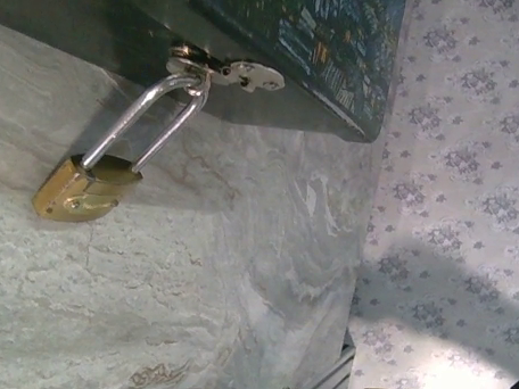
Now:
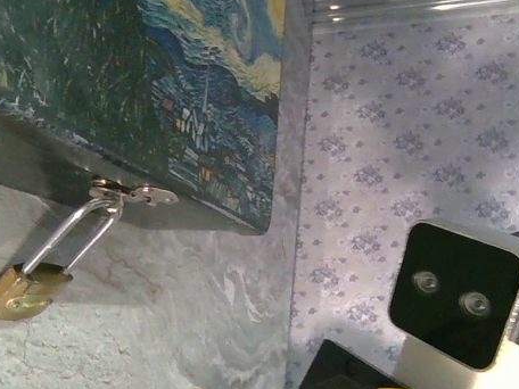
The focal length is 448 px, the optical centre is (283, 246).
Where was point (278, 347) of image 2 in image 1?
[351, 264]
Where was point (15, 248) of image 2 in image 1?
[75, 134]
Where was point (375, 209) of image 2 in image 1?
[479, 122]
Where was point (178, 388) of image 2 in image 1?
[247, 302]
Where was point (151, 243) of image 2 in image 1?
[233, 140]
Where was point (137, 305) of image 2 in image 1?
[212, 211]
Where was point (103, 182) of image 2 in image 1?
[185, 51]
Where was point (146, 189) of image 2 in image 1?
[244, 65]
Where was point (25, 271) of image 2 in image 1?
[85, 164]
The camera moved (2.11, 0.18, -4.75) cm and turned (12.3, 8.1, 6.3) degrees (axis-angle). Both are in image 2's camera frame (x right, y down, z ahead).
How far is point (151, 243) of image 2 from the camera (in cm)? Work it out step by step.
Match in image 1: (233, 140)
Lens distortion: small
Without the rotation = (233, 140) rotated by (-12.3, -8.1, -6.3) degrees = (163, 246)
Shift in x = 163 - 151 = 12 px
Pixels from centre = 163 - 283 = -120 px
Depth = (focal length * move right - pixels from centre * move ahead) / shift = (448 * 2.11 - (-120) * (-4.75)) / 12 = (945.28 - 570) / 12 = 375.28 / 12 = 31.3 cm
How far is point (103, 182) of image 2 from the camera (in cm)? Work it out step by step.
Match in image 1: (185, 51)
Lens distortion: small
Without the rotation = (185, 51) rotated by (-12.3, -8.1, -6.3) degrees = (109, 166)
Shift in y = 166 - 182 = -16 px
Pixels from centre = 166 - 246 = -80 px
Depth = (focal length * move down - pixels from centre * move ahead) / shift = (448 * 0.18 - (-80) * (-4.75)) / (-16) = (80.64 - 380) / (-16) = -299.36 / (-16) = 18.7 cm
